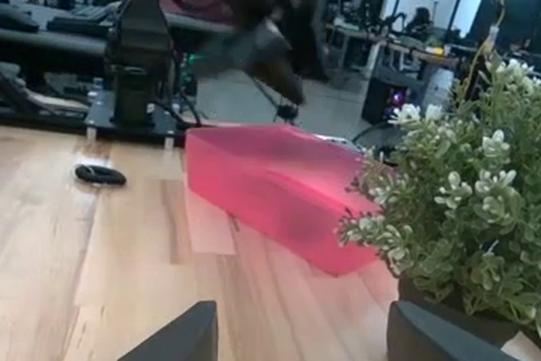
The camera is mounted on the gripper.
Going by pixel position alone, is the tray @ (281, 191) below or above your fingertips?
Above

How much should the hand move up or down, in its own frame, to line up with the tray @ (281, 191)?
0.071 m down

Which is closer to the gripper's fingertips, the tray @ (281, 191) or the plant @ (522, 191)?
The plant

